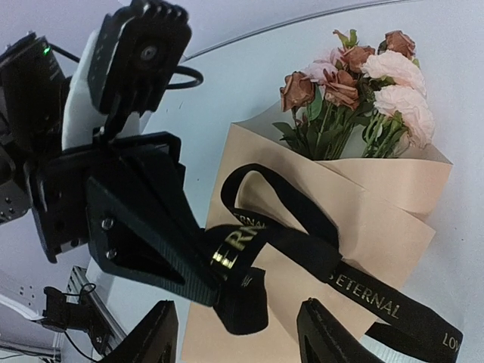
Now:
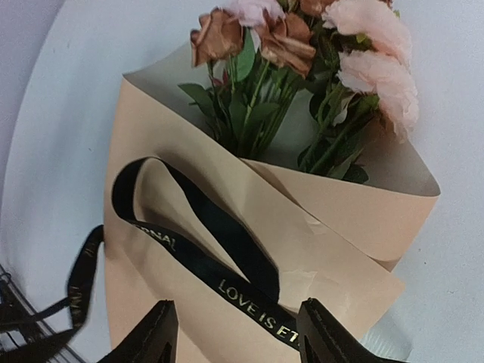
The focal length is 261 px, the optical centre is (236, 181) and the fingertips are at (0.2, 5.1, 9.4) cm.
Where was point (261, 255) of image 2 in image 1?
[324, 217]
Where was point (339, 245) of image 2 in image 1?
[381, 203]
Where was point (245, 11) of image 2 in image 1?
[314, 74]
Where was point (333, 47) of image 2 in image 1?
[372, 89]
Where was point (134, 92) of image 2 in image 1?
[240, 129]
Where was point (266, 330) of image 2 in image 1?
[326, 283]
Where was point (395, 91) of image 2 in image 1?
[409, 105]
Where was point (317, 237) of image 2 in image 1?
[364, 200]
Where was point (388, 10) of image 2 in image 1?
[401, 57]
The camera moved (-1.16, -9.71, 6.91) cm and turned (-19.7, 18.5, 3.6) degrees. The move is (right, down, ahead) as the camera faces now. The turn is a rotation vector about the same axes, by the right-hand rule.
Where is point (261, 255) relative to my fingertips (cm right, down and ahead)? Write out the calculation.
In image 1: (324, 217)
Lens distortion: small
With the camera's turn undone = (324, 217) rotated by (19.7, -18.5, -3.6) degrees = (236, 123)
Disparity in y = 123 - 255 = -132 px
Pixels from centre = 123 - 181 = -58 px
Depth = (focal length * move down - pixels from centre * move ahead) / disparity = (261 * (-9.71) - (-58) * 6.91) / (-132) = (-2534.31 - (-400.78)) / (-132) = -2133.53 / (-132) = 16.2 cm
Right of the camera = (x - centre x) * depth / focal length = (261 - 236) * 16.2 / 261 = 1.6 cm
Down from the camera = (y - centre y) * depth / focal length = (255 - 181) * 16.2 / 261 = 4.6 cm
Offset = (right, down, depth) - fingertips = (1.6, 4.6, 16.2) - (0.2, 5.1, 9.4) = (1.4, -0.5, 6.8) cm
Would closing now pinch that exact spot? no
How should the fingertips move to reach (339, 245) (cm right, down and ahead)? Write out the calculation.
In image 1: (381, 203)
Lens distortion: noticeable, but triangulation still works here
With the camera's turn undone = (381, 203) rotated by (19.7, -18.5, -3.6) degrees = (285, 108)
Disparity in y = 108 - 245 = -137 px
Pixels from centre = 108 - 181 = -73 px
Depth = (focal length * move down - pixels from centre * move ahead) / disparity = (261 * (-9.71) - (-73) * 6.91) / (-137) = (-2534.31 - (-504.43)) / (-137) = -2029.88 / (-137) = 14.8 cm
Right of the camera ≈ 6.3 cm
Down from the camera ≈ 3.9 cm
Offset = (right, down, depth) - fingertips = (6.3, 3.9, 14.8) - (0.2, 5.1, 9.4) = (6.1, -1.2, 5.4) cm
Would closing now pinch that exact spot? no
